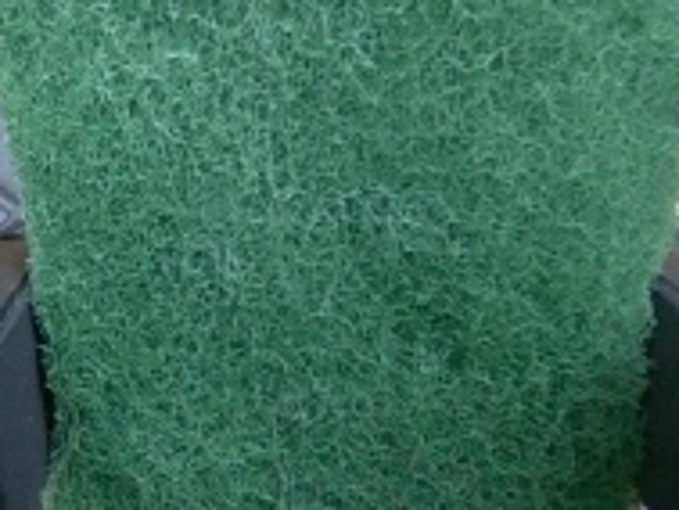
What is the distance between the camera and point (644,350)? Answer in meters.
0.081
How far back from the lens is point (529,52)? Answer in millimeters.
68
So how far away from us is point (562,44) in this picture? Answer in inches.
2.7
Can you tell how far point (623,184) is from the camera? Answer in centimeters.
7.2
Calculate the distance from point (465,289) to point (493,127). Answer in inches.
0.6
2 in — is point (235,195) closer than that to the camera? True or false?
false
